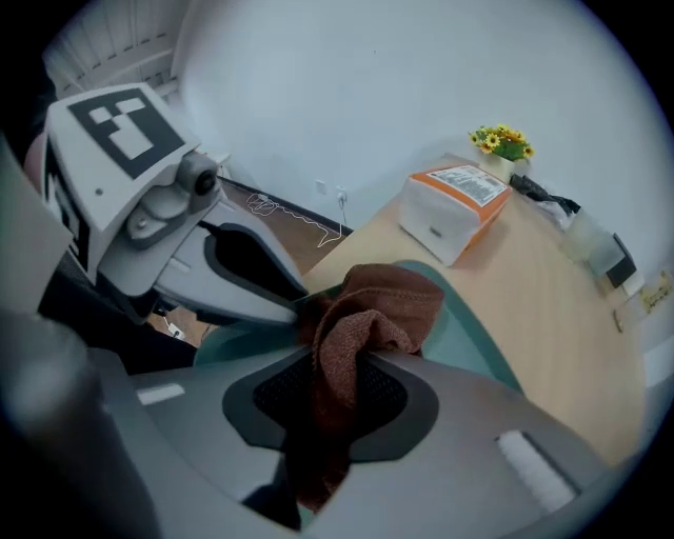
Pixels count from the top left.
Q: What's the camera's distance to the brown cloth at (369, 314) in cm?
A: 9.4 cm.
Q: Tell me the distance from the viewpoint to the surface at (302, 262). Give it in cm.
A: Around 124.7 cm.
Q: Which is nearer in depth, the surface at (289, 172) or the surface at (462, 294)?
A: The surface at (462, 294) is closer.
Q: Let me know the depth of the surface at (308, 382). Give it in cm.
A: Depth: 8.2 cm.
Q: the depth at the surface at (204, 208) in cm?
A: Around 8.7 cm.
